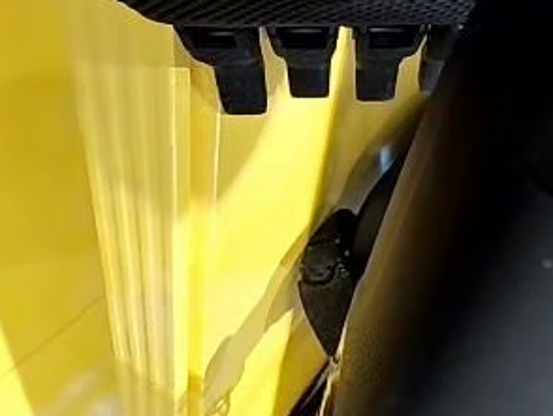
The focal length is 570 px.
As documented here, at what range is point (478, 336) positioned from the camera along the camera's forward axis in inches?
2.48

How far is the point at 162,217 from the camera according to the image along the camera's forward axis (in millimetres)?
206

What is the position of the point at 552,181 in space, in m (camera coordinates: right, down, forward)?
(0.026, -0.002, 0.051)

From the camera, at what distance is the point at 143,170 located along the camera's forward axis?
0.628ft

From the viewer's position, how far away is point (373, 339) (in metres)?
0.076

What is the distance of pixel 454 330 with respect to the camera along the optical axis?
6.5 cm

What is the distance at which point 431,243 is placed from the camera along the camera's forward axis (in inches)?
2.49

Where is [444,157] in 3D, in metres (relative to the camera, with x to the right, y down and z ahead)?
(0.018, -0.005, 0.059)

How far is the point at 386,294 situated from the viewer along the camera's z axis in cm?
7.3

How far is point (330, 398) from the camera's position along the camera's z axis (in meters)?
0.099

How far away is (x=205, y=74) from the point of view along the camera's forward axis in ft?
0.564
